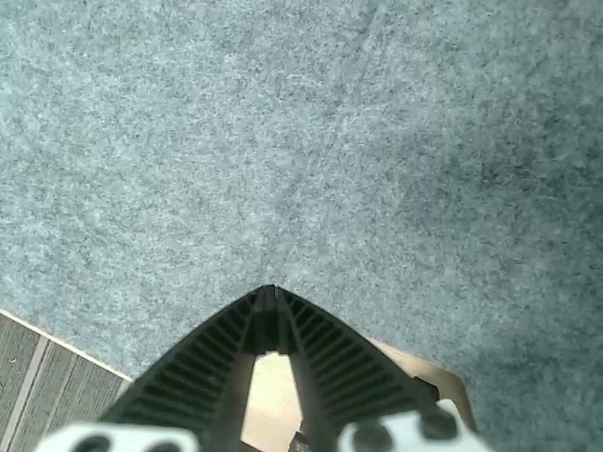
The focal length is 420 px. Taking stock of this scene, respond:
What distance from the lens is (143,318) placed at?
25.6 centimetres

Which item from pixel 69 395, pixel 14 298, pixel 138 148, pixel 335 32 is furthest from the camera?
pixel 69 395

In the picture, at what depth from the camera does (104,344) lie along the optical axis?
0.263 m

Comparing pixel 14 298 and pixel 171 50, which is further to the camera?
pixel 14 298

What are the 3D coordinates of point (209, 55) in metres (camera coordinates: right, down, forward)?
(-0.048, -0.091, 0.227)

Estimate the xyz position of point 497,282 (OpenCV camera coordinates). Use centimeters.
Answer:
(10.4, 2.9, 22.4)

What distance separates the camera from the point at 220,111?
0.231m

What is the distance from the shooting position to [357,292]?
9.13 inches

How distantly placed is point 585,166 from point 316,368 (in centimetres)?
19.1

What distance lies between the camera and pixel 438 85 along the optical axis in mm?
214

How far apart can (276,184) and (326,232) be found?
0.124 feet

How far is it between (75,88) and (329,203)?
0.515 feet

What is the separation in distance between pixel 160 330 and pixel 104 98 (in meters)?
0.138

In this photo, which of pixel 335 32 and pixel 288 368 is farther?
pixel 288 368

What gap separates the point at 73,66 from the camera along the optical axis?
0.783 feet

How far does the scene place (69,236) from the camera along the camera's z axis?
0.255 meters

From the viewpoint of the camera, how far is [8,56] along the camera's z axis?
0.243 meters

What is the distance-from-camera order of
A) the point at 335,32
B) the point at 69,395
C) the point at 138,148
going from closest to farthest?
the point at 335,32 → the point at 138,148 → the point at 69,395

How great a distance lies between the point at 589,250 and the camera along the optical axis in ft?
0.711

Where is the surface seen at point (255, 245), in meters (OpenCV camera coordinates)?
(-0.025, 0.010, 0.239)

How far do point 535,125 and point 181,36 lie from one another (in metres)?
0.188

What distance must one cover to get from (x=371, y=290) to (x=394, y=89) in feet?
0.347

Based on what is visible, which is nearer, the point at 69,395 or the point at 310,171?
the point at 310,171
